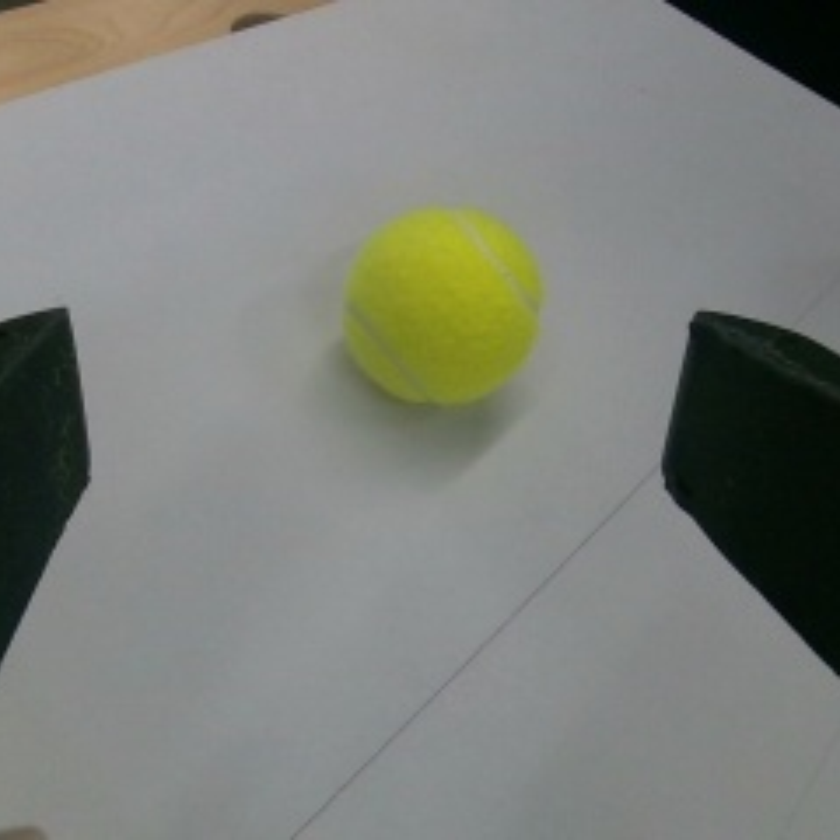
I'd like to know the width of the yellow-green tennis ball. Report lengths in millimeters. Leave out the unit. 62
